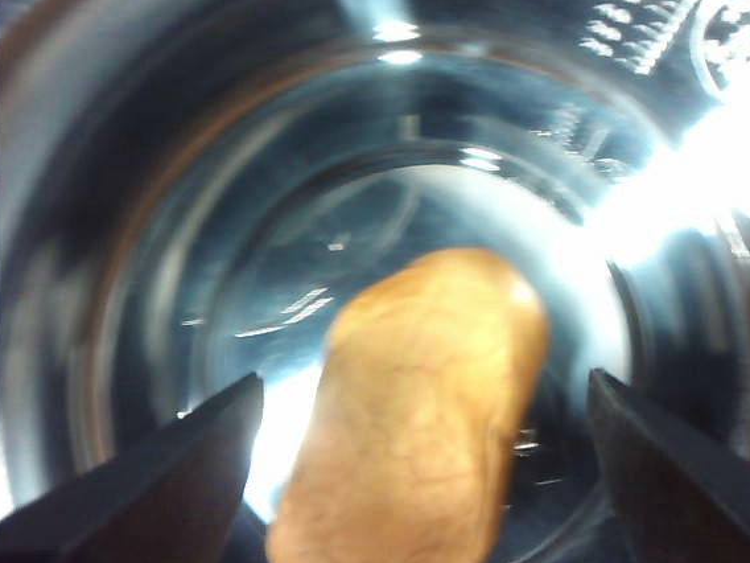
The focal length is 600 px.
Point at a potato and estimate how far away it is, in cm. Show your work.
Position in the image: (398, 484)
Edge pixels: (319, 392), (513, 443)
Span in the image = √((513 - 319)² + (443 - 392)²) = 201 px
True span ≈ 4.1 cm
Depth = focal length × true span / span in the image = 600 × 4.1 / 201 = 12.2 cm
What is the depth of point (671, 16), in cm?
12.4
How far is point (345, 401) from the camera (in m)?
0.118
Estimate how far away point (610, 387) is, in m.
0.117
